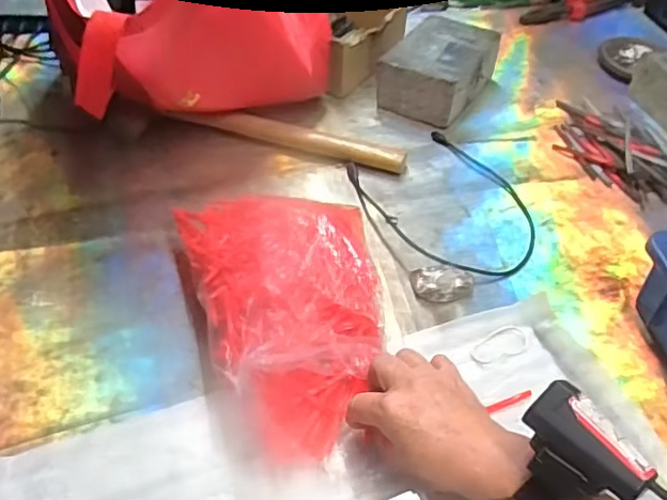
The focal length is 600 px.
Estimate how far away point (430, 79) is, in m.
0.721
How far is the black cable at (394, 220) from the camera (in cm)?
62.0
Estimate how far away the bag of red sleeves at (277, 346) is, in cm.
48.4
